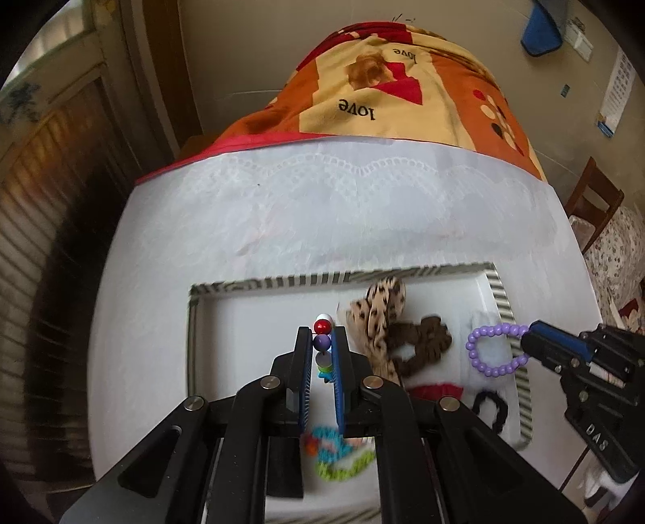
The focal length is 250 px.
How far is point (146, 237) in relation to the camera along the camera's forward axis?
0.823 feet

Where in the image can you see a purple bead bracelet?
(492, 350)

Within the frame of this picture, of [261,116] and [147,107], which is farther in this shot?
[147,107]

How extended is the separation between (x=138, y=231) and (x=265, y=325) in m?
0.21

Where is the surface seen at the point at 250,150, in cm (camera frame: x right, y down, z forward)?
(-8.7, -14.4, 26.3)

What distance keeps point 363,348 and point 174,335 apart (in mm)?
186

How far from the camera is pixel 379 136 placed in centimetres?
28.1

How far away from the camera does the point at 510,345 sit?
0.692ft

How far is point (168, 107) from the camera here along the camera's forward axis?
388 mm

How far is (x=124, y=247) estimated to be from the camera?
9.61 inches

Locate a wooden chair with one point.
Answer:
[592, 206]

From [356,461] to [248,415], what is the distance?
181mm

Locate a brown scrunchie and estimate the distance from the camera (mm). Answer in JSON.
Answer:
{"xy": [423, 343], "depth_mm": 211}

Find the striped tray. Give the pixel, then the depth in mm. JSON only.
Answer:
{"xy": [262, 283], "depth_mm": 218}

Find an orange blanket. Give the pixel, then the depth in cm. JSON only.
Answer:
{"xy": [403, 93], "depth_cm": 28.6}

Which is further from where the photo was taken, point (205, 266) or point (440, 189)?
point (440, 189)

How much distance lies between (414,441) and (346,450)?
17.0 centimetres

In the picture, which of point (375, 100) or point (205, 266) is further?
point (375, 100)

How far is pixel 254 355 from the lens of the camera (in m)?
0.21

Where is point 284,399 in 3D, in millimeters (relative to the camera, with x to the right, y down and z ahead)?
(-12, 41, 71)

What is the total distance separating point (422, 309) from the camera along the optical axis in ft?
0.81

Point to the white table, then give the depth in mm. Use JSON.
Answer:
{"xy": [323, 210], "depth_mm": 266}

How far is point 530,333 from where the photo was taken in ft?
0.41
